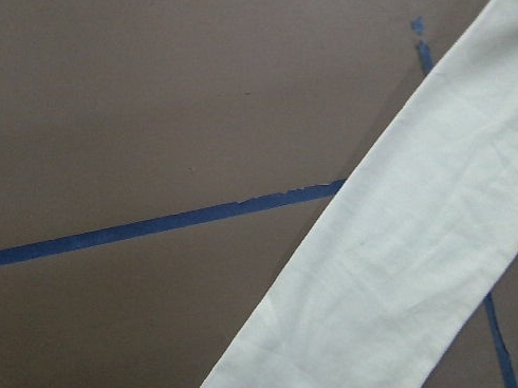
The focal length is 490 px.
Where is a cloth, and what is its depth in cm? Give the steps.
Location: (442, 203)
Opposite edges: (338, 193), (482, 297)
Size in pixels = √((482 − 338)² + (297 − 193)²) = 178 px
Real size ≈ 13.1 cm
Depth = focal length × real size / size in pixels = 490 × 13.1 / 178 = 36.1 cm
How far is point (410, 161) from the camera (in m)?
0.360
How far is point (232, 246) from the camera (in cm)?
33.8
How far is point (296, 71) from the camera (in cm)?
35.8
